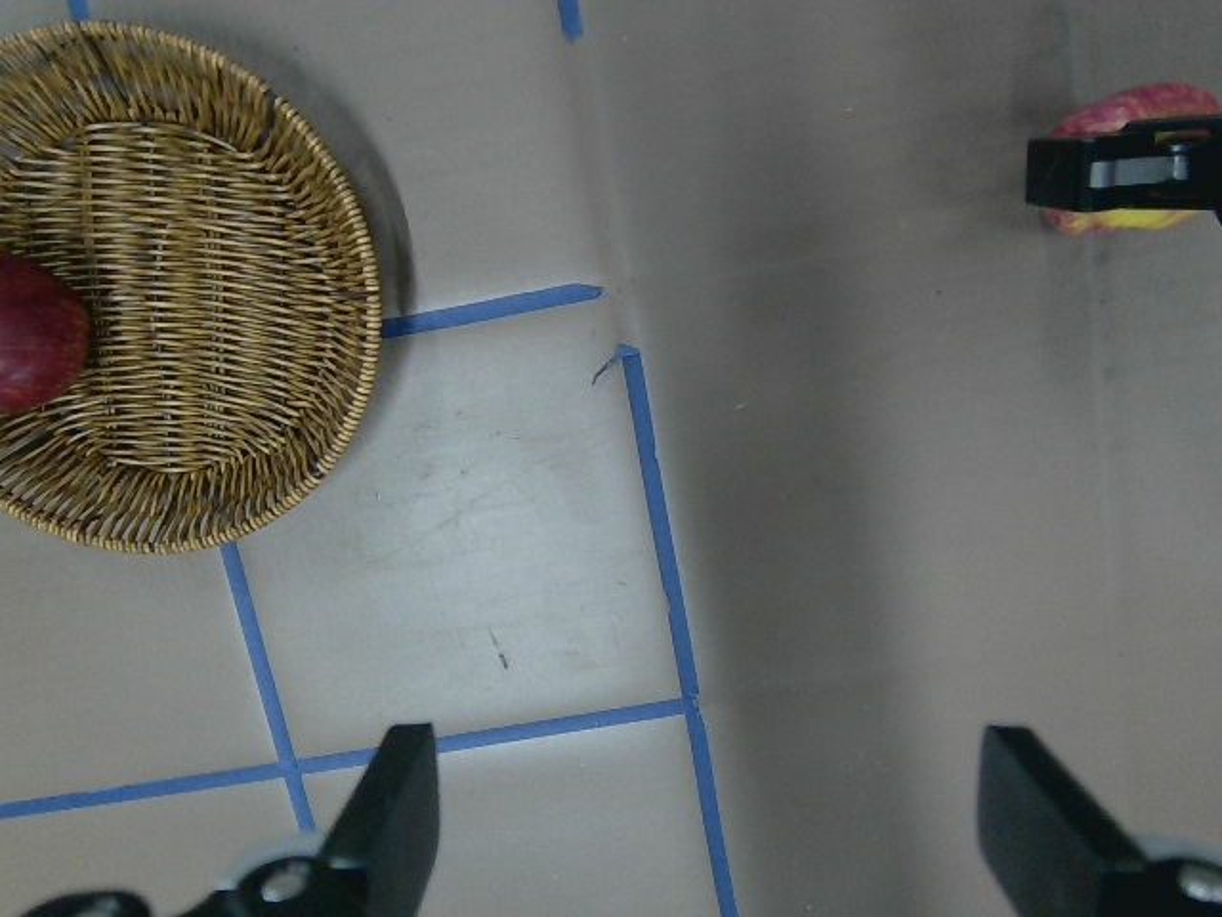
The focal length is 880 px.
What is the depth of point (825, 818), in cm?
51.1
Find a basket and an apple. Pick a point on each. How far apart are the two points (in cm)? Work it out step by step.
Basket: pixel (176, 191), depth ~ 43.8 cm
Apple: pixel (44, 316), depth ~ 40.7 cm
Difference across the image ~ 8.1 cm
Depth difference = 43.8 - 40.7 = 3.1 cm
Straight-line distance = sqrt(difference across the image**2 + depth difference**2) = sqrt(8.1**2 + 3.1**2) = 8.7 cm
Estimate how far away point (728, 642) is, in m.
0.49
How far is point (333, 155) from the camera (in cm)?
44.3
